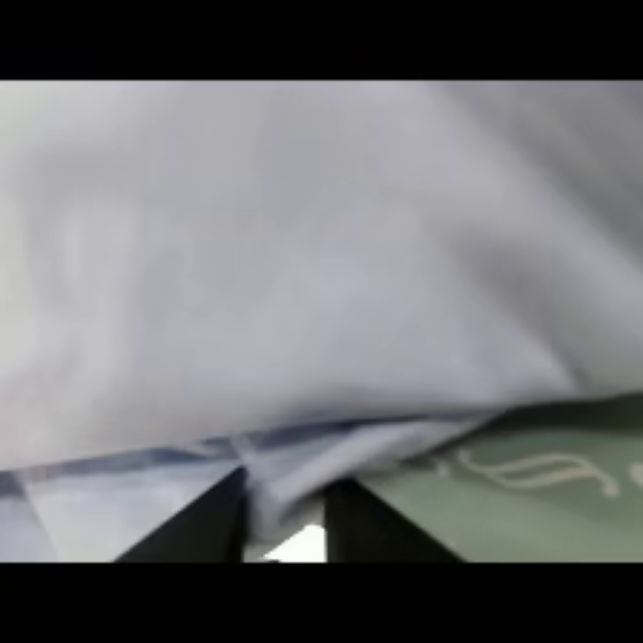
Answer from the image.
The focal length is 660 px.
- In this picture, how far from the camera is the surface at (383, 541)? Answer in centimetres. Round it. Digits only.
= 14
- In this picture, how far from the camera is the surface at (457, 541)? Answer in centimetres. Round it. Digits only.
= 22
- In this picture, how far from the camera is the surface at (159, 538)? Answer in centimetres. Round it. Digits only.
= 14
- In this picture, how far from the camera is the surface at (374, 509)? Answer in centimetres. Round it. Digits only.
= 16
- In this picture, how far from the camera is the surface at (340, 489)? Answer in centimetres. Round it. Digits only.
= 17
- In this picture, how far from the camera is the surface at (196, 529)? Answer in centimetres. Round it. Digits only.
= 15
